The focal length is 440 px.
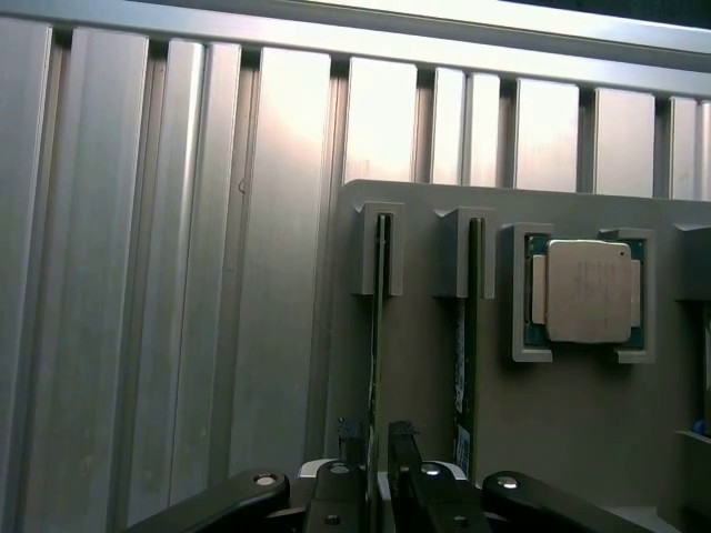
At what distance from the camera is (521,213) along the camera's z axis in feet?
0.640

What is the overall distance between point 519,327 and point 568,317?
20 mm

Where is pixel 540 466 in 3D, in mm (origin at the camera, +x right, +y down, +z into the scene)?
(81, 85, 190)

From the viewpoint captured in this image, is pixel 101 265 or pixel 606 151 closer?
pixel 101 265

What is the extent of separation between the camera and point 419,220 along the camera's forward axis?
0.190 metres

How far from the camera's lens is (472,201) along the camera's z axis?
0.193m

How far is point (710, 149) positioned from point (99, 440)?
1.028 ft

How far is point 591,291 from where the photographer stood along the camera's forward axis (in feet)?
0.594

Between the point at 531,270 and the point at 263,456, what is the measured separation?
0.137m

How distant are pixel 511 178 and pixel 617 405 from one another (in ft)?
0.373

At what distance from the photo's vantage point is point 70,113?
0.605 ft

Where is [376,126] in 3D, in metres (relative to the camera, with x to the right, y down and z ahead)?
(0.010, -0.066, 0.197)

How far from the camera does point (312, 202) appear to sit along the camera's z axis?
0.192 metres

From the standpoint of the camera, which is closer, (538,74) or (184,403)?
(184,403)

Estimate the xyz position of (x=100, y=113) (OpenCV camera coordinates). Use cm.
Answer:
(-10.9, -6.8, 18.5)

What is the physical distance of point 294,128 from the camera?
0.635ft

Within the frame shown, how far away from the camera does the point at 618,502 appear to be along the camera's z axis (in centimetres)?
19.3

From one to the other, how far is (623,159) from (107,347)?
250 mm

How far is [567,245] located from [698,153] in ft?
0.328

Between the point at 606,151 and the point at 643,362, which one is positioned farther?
the point at 606,151

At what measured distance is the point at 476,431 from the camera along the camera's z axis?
0.163 metres
